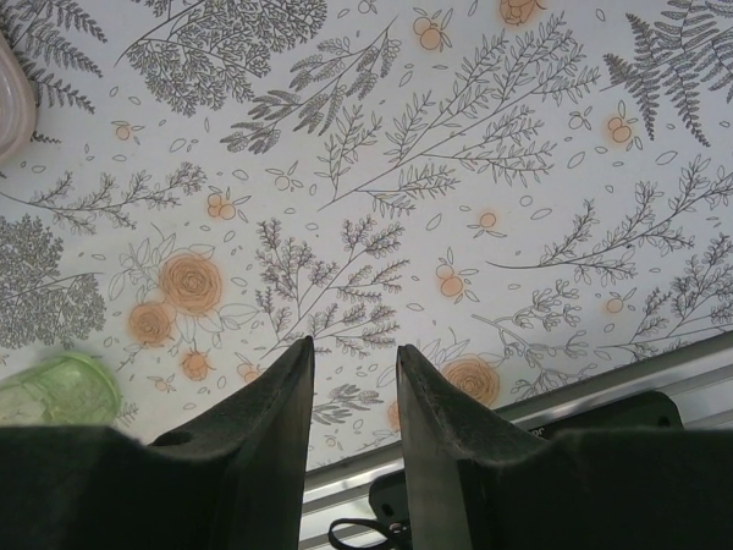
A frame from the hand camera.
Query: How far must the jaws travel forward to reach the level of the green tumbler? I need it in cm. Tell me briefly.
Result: Approximately 6.1 centimetres.
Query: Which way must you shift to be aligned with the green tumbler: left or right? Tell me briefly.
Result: left
